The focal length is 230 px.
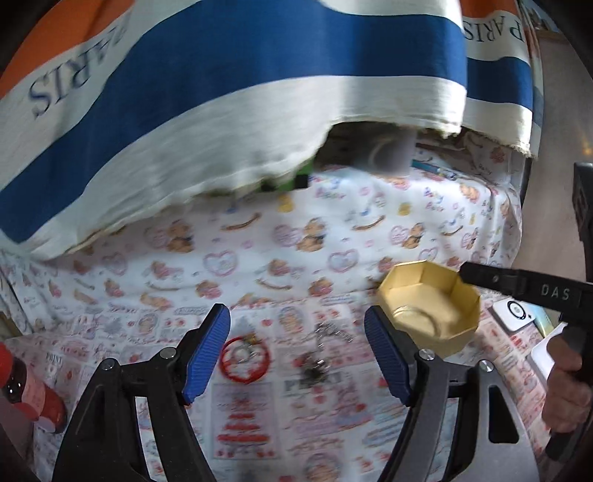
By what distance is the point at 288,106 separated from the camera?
0.311 ft

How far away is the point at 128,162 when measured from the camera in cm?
9.5

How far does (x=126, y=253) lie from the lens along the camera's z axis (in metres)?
0.195

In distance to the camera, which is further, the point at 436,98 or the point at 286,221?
the point at 286,221

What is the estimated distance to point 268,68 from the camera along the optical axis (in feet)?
0.262

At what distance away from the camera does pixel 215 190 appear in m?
0.108

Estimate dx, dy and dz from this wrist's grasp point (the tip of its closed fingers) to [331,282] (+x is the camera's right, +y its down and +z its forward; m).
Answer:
(0.042, 0.006, 0.131)

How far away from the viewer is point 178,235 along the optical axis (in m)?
0.198

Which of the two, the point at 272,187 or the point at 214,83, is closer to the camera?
the point at 214,83

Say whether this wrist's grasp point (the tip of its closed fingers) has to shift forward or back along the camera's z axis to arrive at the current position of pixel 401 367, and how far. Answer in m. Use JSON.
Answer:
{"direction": "back", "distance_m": 0.065}

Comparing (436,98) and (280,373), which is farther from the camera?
(280,373)

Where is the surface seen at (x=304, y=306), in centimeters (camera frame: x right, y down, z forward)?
(1.0, 6.7, 25.4)

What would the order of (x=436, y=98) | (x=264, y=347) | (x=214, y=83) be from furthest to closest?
(x=264, y=347)
(x=436, y=98)
(x=214, y=83)

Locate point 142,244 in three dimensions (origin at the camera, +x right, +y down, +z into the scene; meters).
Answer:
(-0.155, -0.003, 0.194)

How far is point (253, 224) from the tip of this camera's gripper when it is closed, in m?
0.102

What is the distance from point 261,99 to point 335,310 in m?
0.220

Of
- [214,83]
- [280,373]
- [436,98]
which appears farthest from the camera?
[280,373]

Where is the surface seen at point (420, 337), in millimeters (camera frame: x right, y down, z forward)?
(112, 81, 170)

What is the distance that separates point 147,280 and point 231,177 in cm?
19.2

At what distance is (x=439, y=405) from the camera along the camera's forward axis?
0.042 metres

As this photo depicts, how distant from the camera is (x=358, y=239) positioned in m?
0.238

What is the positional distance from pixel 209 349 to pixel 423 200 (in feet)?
0.790

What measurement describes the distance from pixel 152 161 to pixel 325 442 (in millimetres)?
218

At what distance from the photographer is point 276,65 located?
3.16 inches

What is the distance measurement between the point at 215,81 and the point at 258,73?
0.064 feet

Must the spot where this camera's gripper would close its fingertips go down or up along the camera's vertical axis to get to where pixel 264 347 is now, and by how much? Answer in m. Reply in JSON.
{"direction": "down", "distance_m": 0.063}

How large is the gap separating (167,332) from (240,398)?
4.40 inches
